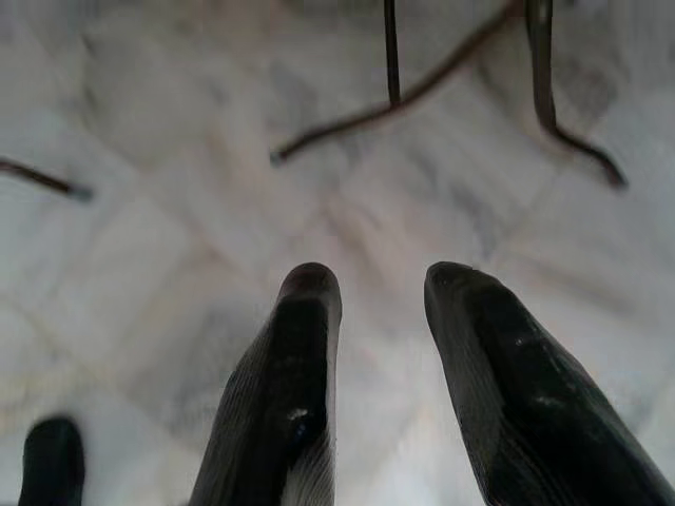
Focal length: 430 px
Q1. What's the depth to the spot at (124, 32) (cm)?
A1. I'd estimate 88.2 centimeters.

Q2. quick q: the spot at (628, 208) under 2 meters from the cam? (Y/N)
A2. Y.

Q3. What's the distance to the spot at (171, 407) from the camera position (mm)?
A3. Close to 636 millimeters.

